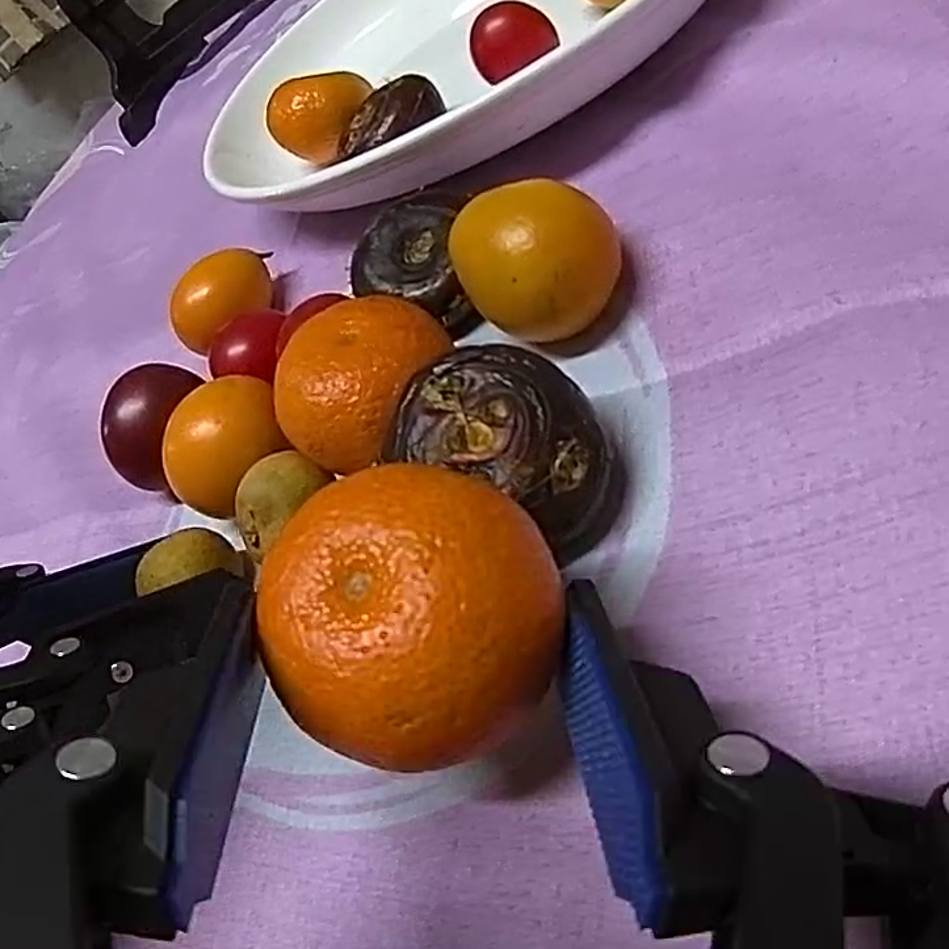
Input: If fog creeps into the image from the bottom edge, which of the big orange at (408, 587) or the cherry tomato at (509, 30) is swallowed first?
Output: The big orange.
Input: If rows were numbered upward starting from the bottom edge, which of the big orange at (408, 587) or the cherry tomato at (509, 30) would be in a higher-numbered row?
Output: The cherry tomato.
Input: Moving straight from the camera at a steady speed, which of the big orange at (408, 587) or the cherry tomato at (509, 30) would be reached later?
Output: The cherry tomato.
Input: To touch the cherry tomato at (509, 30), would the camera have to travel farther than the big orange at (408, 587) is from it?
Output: Yes.
